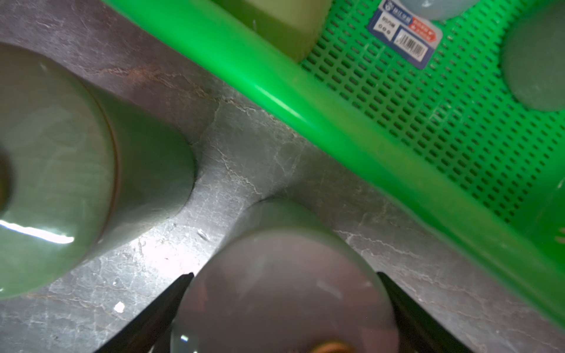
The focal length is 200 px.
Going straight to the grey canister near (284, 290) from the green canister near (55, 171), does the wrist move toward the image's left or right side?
right
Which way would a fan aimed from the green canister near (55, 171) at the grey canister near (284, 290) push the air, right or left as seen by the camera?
right
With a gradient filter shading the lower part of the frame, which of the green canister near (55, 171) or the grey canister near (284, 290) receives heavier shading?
the grey canister
